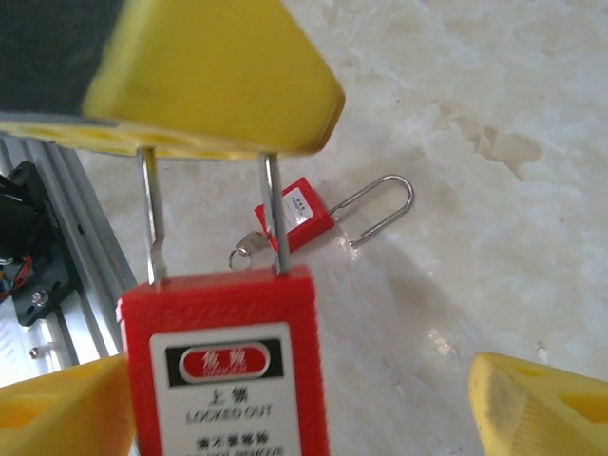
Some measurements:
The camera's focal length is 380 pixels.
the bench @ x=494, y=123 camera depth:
25 cm.
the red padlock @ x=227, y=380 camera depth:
7 cm.
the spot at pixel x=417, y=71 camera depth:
29 cm.
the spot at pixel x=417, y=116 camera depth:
27 cm.
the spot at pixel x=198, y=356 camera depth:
7 cm.
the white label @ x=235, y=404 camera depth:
7 cm.
